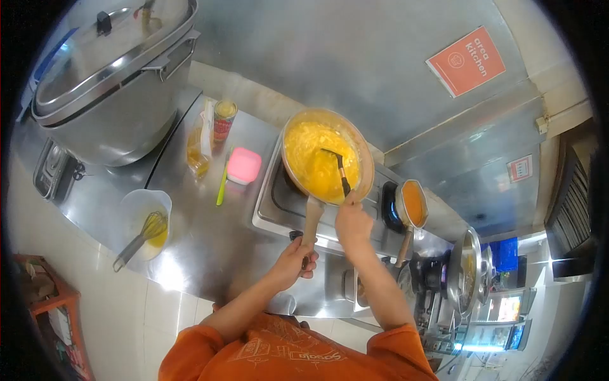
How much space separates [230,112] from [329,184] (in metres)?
0.362

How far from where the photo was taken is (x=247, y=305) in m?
0.329

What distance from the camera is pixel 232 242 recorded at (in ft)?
2.025

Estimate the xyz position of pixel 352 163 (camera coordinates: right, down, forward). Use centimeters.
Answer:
(15.7, -10.5, 61.8)

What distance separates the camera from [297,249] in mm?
385

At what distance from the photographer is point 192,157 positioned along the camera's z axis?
0.463 metres

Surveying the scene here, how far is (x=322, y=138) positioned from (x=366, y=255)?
38.6 cm

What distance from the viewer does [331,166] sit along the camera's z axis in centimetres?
58.7

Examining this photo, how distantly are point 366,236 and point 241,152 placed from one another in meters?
0.445

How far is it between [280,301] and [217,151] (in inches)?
23.10

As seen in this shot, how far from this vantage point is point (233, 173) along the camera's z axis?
579 mm

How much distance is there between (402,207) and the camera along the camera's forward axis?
0.661 metres

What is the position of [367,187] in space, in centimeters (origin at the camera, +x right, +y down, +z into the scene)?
(19.3, -2.4, 58.2)

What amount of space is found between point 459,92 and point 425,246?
93.7cm

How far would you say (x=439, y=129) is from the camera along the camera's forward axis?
2.338ft

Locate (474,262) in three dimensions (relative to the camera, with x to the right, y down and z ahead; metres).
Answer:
(1.135, 0.444, 0.870)

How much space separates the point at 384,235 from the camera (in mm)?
706
